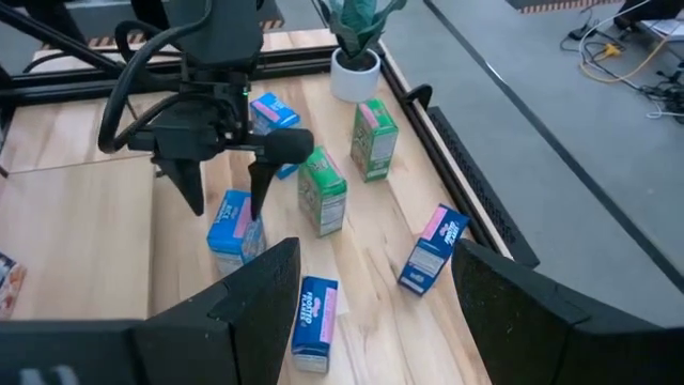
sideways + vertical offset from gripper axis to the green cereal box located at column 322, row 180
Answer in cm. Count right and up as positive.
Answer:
[-4.3, -8.4]
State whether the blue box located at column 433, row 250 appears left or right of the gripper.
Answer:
right
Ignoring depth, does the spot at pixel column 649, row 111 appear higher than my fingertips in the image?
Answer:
yes
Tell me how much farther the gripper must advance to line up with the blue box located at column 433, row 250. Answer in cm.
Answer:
26.5
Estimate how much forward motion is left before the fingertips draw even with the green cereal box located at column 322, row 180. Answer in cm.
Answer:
33.2
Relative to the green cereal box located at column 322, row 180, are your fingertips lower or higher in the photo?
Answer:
lower
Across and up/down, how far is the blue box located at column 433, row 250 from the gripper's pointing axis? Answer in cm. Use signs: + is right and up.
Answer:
[9.1, -15.0]
